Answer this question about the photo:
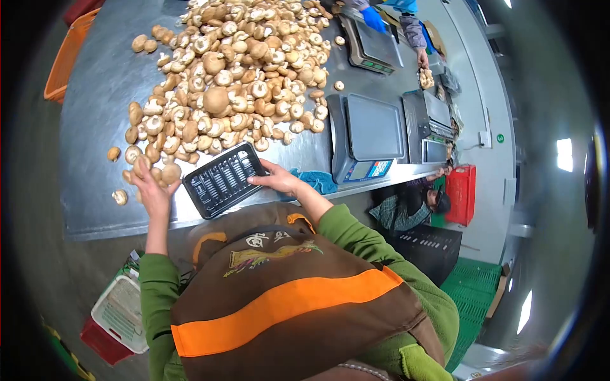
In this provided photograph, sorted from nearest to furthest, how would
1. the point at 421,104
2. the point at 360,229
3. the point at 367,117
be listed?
the point at 360,229 < the point at 367,117 < the point at 421,104

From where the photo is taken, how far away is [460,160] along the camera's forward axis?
1.600m

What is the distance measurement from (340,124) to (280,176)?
32.4cm

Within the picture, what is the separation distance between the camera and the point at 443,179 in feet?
5.687

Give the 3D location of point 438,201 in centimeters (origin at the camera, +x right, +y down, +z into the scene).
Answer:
(104.8, 13.3, 124.7)

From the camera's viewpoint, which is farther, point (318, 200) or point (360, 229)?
point (318, 200)

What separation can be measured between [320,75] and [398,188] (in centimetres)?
137.5

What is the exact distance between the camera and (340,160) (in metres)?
0.688

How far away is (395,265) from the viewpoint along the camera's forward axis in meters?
0.282

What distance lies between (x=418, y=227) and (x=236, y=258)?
212.7 centimetres

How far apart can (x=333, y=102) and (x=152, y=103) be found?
1.967ft

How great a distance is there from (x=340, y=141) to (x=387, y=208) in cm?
124.5

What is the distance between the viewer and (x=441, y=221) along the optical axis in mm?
1583

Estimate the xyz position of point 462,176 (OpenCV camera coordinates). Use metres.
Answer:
(1.516, -0.073, 1.407)

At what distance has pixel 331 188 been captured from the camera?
712 millimetres

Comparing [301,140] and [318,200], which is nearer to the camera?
[318,200]

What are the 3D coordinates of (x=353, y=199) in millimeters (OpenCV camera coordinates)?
(510, 160, 1960)

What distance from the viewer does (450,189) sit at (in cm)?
151.0

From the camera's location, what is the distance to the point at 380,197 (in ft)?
5.870

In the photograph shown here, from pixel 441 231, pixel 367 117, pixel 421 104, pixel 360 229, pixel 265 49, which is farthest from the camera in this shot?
pixel 441 231

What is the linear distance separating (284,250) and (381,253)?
0.595ft

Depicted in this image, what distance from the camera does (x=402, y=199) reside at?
5.158 feet

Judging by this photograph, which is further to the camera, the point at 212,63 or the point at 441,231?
the point at 441,231
